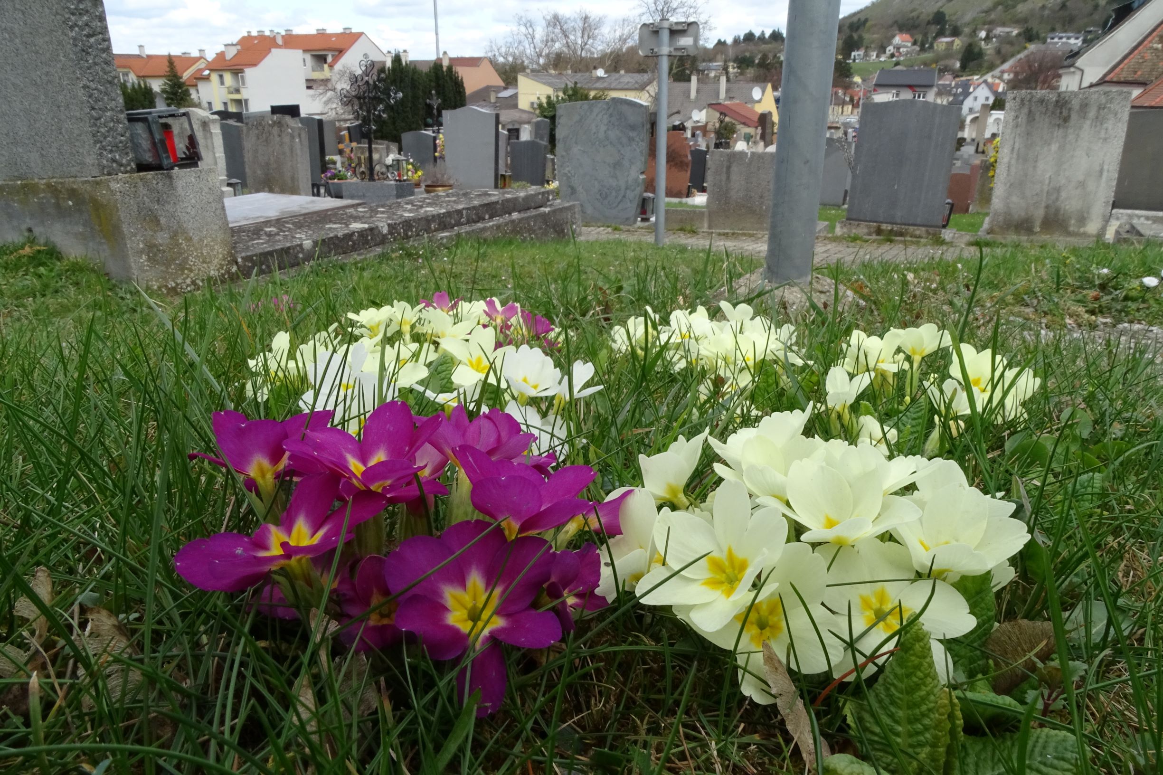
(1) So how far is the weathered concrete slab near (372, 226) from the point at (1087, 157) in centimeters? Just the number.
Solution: 486
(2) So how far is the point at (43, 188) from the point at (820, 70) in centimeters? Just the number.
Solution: 315
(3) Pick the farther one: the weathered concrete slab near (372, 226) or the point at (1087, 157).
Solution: point at (1087, 157)
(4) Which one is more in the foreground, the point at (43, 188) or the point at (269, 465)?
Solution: point at (269, 465)
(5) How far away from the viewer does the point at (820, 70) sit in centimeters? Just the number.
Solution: 352
